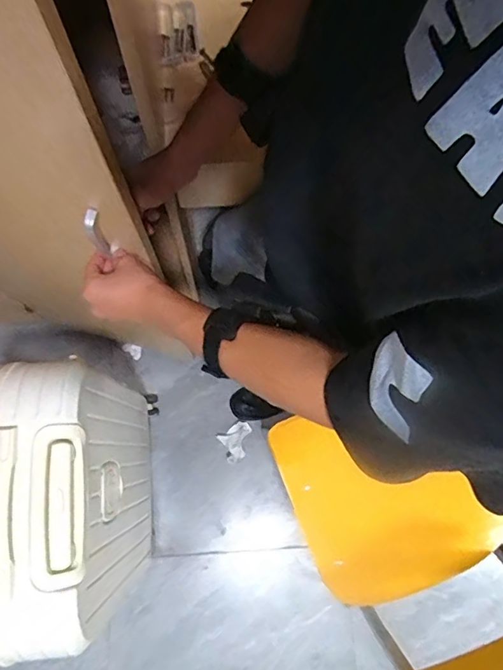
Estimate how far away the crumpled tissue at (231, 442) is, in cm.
128.1
